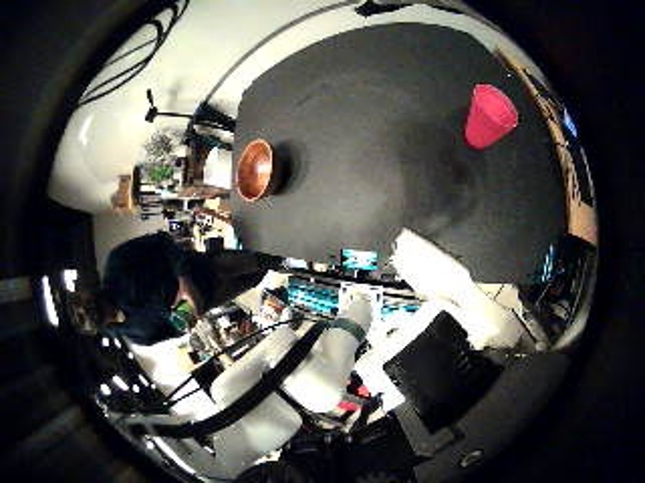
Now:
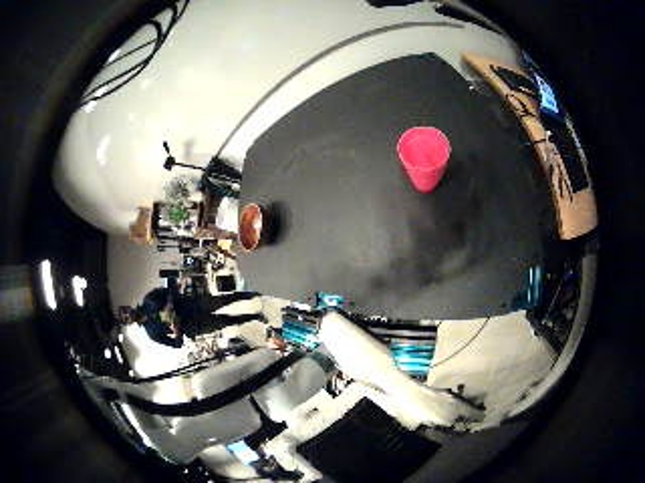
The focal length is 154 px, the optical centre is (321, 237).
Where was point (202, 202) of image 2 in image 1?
[187, 157]
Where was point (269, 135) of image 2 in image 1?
[276, 71]
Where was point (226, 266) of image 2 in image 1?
[214, 228]
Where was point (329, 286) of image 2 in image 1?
[357, 241]
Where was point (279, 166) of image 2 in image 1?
[289, 103]
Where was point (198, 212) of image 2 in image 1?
[183, 168]
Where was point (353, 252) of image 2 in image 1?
[392, 202]
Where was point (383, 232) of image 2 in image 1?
[429, 182]
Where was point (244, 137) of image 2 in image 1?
[242, 78]
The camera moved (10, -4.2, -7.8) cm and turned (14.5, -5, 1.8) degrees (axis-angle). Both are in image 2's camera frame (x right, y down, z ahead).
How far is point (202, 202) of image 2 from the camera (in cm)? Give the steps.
In image 1: (187, 157)
Lens distortion: too large to triangulate
Depth ~ 127.7 cm
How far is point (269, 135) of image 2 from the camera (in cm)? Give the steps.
In image 1: (276, 71)
Lens distortion: too large to triangulate
Depth ~ 74.8 cm
